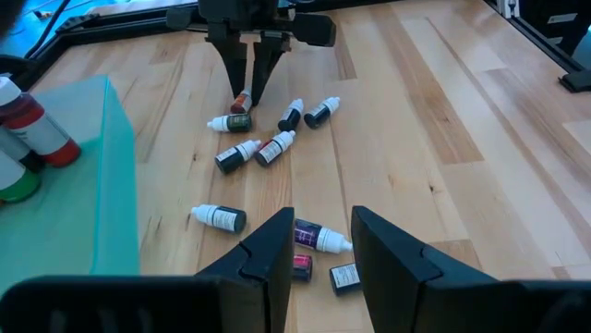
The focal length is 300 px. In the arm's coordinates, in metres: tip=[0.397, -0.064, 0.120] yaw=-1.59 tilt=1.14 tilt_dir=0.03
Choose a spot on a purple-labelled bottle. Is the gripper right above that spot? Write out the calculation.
Purple-labelled bottle: at (321, 235)
Spot straight below the gripper: (332, 331)
Error right in the image: about -0.003 m
Error up in the image: about 0.059 m
Image right, in the arm's axes = (cos(yaw), sin(yaw)) = (cos(-1.59), sin(-1.59)) = (-0.019, -1.000)
Image up, in the arm's axes = (-sin(yaw), cos(yaw)) = (1.000, -0.019)
Move = error right * image right + error up * image up = -0.003 * (-0.019, -1.000) + 0.059 * (1.000, -0.019) = (0.059, 0.002) m
Goal = tip + move = (0.397, -0.064) + (0.059, 0.002) = (0.456, -0.062) m
Length of the move = sqrt(0.059^2 + 0.002^2) = 0.059 m
Lined up (within 0.02 m)? 0.059 >= 0.02, so no
